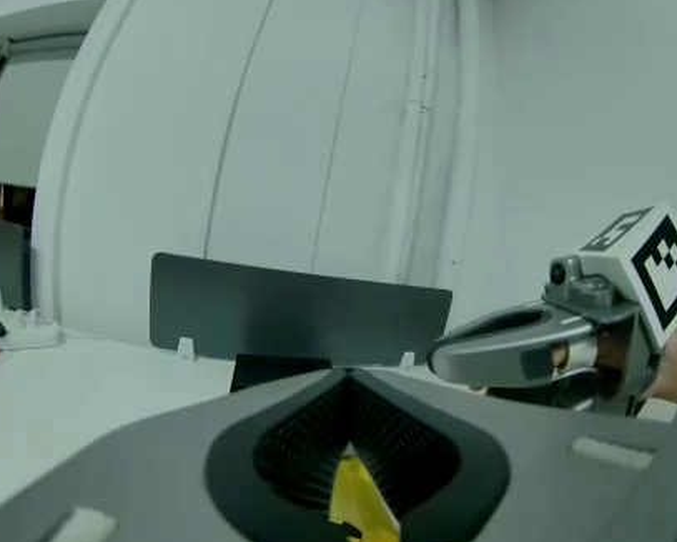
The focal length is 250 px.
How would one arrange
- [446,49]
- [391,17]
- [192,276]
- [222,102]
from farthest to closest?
1. [446,49]
2. [391,17]
3. [222,102]
4. [192,276]

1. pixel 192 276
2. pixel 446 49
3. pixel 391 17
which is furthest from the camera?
pixel 446 49

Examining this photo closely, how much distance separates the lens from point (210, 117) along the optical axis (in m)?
0.58

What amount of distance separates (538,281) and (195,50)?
1269 millimetres

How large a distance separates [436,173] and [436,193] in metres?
0.07

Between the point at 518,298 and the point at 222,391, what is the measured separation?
0.88 m

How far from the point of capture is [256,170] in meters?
0.65

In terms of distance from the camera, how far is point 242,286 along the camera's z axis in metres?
0.56

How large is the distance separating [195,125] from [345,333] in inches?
27.60

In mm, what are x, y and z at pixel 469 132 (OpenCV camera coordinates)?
(449, -468, 715)

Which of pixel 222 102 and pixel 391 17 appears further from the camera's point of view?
pixel 391 17

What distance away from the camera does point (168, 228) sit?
603mm

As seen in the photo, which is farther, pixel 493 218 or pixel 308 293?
pixel 493 218

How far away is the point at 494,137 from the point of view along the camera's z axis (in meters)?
0.81

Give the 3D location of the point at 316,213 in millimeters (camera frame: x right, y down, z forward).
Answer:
(-63, -165, 708)

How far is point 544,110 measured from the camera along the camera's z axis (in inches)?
24.73

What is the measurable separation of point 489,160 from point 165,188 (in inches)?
43.24

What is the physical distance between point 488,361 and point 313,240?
625mm

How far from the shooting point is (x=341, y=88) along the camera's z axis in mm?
659

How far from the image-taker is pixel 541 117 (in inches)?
25.35

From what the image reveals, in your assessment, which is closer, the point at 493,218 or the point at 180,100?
the point at 180,100

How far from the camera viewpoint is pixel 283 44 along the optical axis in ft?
1.93

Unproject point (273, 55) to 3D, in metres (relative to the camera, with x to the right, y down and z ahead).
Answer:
(-0.203, -0.644, 0.589)
